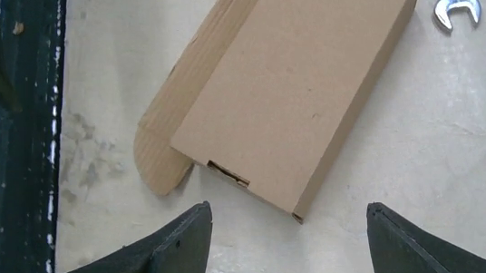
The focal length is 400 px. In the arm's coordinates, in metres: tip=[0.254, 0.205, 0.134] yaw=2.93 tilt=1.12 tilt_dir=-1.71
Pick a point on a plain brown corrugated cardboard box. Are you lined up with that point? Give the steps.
Plain brown corrugated cardboard box: at (277, 104)
Where the gripper would land if it went straight down: (320, 225)
Offset right in the picture ≈ -0.020 m
Offset up in the picture ≈ 0.069 m
Picture right, in the arm's axes = (cos(yaw), sin(yaw)) = (cos(2.93), sin(2.93)) = (-0.978, 0.210)
Picture up, in the arm's axes = (-sin(yaw), cos(yaw)) = (-0.210, -0.978)
Move = offset right × picture right + offset up × picture up = -0.020 × (-0.978, 0.210) + 0.069 × (-0.210, -0.978) = (0.005, -0.072) m
New position = tip + move = (0.254, 0.205) + (0.005, -0.072) = (0.259, 0.133) m
Distance to move = √(0.005² + (-0.072)²) = 0.072 m
Lined up (within 0.02 m)? 0.072 ≥ 0.02, so no
